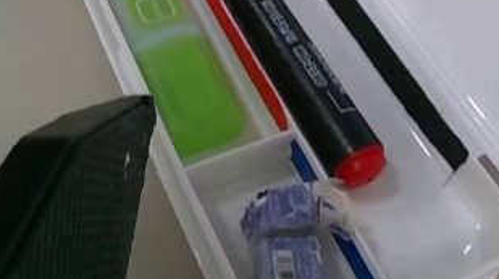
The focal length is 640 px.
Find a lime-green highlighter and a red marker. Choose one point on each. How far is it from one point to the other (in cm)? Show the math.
Lime-green highlighter: at (163, 26), depth ≈ 21.7 cm
Red marker: at (285, 47), depth ≈ 21.8 cm
Offset across the image ≈ 4.2 cm
Depth offset = 21.8 - 21.7 = 0.1 cm
Total distance = sqrt(offset across the image^2 + depth offset^2) = sqrt(4.2^2 + 0.1^2) = 4.2 cm
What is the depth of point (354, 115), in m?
0.208
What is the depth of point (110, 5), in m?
0.219
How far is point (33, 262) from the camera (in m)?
0.062
